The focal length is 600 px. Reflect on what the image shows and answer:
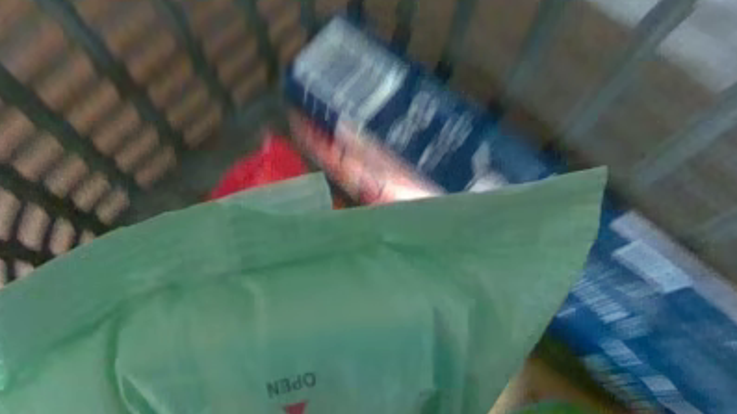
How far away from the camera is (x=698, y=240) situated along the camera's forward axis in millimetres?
281

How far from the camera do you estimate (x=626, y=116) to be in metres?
0.260

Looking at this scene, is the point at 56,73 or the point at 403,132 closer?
the point at 56,73

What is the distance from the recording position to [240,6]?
282 mm

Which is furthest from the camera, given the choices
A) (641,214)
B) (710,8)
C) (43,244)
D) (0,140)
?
(641,214)

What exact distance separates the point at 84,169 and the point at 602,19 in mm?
233

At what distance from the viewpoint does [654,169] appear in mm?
271

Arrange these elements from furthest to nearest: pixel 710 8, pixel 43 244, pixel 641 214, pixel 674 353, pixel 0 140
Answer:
1. pixel 641 214
2. pixel 43 244
3. pixel 674 353
4. pixel 0 140
5. pixel 710 8

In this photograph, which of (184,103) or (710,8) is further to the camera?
(184,103)

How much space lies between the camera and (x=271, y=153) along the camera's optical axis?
1.005 feet

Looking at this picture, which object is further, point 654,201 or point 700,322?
point 654,201

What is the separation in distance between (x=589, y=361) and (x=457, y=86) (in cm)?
15.3

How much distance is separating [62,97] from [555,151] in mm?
232

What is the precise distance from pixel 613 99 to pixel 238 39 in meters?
0.173

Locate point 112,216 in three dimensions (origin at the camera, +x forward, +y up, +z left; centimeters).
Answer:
(31.6, -0.5, 14.1)

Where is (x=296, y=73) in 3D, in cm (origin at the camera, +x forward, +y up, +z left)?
(28.4, 6.3, 3.5)

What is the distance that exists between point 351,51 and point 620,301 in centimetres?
15.9

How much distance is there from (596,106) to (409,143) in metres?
0.080

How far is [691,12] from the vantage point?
0.672ft

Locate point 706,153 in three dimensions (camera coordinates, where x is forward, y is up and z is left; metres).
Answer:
(0.244, 0.020, -0.127)

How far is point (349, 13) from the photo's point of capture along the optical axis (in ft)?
1.044

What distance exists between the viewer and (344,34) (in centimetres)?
28.8

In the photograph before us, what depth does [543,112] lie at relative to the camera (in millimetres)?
298
